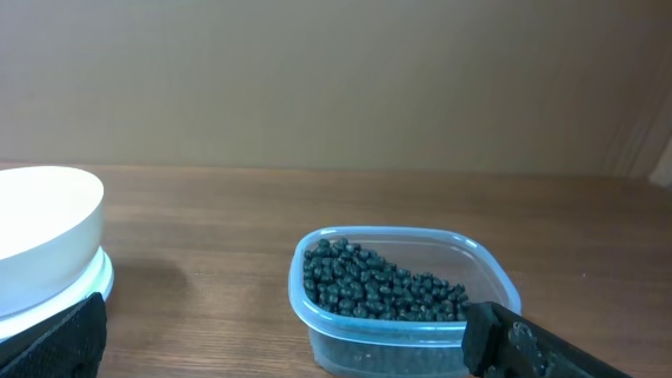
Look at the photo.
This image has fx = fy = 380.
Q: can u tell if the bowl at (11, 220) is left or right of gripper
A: left
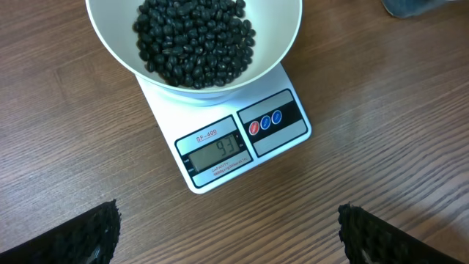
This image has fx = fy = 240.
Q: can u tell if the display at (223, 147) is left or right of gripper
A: left
